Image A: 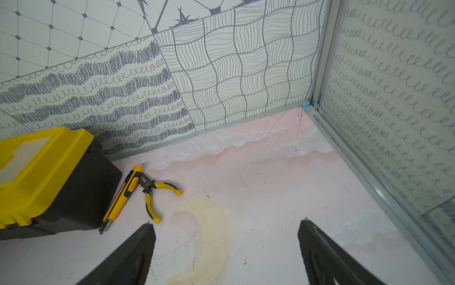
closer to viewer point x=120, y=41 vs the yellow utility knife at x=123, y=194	point x=120, y=41
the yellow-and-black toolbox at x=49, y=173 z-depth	11.7 inches
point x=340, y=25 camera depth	13.8 inches
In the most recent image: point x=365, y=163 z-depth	14.3 inches
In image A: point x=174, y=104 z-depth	17.8 inches
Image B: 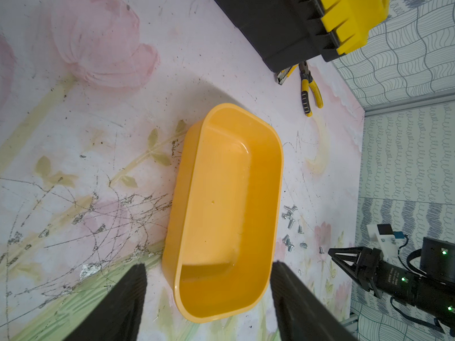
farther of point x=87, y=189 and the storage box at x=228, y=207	the storage box at x=228, y=207
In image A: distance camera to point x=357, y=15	12.3 inches
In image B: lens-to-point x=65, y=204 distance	7.0 inches
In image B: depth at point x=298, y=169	18.8 inches
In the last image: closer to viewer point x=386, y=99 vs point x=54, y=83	point x=54, y=83
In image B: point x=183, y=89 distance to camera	10.6 inches
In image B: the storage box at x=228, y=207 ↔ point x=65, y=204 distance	8.6 inches
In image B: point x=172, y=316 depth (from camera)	10.1 inches
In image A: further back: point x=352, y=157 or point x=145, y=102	point x=145, y=102
